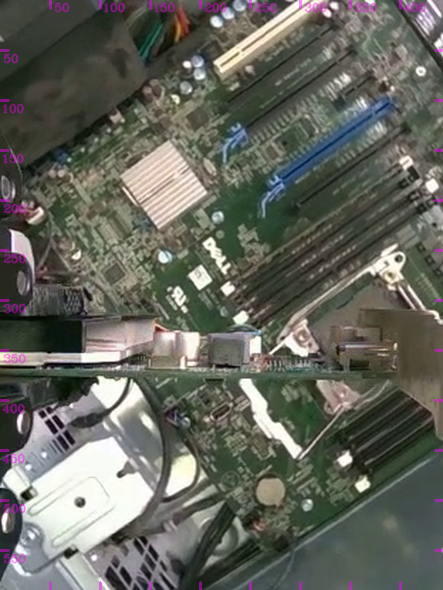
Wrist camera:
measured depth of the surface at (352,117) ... 372 millimeters
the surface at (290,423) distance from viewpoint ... 375 millimeters
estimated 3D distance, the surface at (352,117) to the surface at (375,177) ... 43 millimeters
